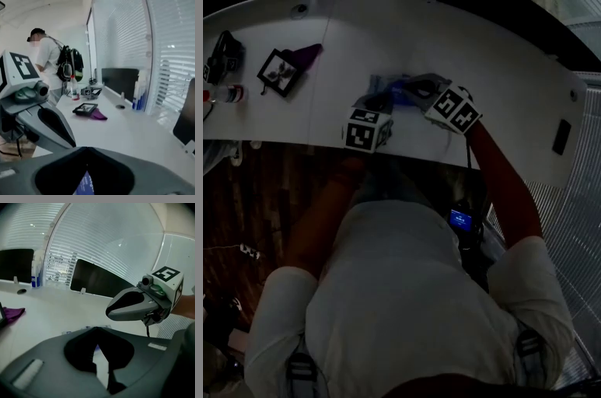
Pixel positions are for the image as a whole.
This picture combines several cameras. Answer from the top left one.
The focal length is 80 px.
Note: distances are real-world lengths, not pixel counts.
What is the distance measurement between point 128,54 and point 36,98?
0.694 metres

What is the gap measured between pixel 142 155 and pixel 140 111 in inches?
12.61

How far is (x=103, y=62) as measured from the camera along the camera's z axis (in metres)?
1.200

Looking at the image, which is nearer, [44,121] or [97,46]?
[44,121]

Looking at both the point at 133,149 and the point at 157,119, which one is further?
the point at 157,119

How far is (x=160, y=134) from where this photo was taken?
299 mm

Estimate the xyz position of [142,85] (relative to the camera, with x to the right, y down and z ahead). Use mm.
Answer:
(250, -70, 432)

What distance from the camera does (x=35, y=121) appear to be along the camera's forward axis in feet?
0.320

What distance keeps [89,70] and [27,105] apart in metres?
2.424

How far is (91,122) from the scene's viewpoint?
40.8cm

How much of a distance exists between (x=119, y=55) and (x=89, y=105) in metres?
0.584

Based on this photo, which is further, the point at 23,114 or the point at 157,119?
the point at 157,119

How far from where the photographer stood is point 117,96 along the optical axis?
0.770 metres

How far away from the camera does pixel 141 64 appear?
0.493 m

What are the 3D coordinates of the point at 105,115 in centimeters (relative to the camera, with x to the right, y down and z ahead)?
(4.6, 10.4, 46.4)

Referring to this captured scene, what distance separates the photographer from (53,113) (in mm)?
147

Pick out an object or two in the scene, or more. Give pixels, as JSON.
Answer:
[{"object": "blue pack", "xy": [84, 194]}, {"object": "person", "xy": [45, 57]}]

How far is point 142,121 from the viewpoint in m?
0.400
